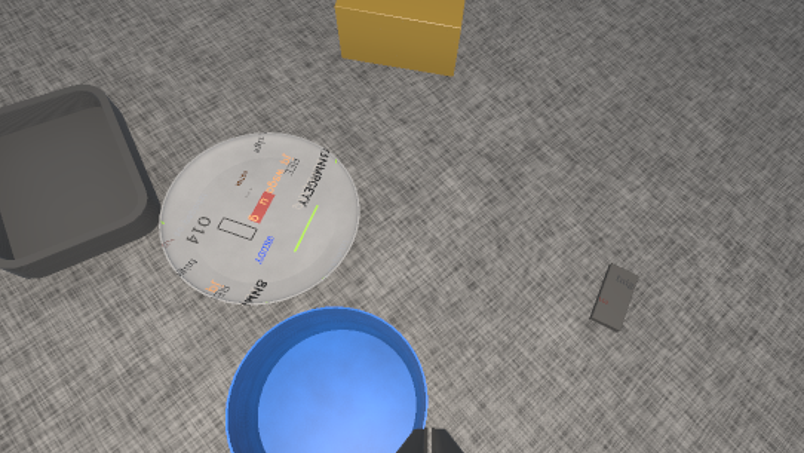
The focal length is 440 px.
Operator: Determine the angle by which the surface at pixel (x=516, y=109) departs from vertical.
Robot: 90°
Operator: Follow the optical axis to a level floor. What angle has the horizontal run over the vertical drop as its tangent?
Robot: 26°
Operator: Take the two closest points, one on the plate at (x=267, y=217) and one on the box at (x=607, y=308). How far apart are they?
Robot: 9.2 inches
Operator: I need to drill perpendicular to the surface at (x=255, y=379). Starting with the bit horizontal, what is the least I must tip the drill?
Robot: 7°
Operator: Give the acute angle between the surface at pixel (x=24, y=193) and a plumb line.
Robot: 90°
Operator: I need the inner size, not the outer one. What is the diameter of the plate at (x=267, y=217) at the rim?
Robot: 6.9 inches
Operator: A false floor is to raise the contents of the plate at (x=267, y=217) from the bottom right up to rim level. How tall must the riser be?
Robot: 0.4 inches
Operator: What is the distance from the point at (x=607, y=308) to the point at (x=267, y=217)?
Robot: 13.1 inches
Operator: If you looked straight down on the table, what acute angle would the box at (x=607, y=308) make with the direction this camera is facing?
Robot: 26°
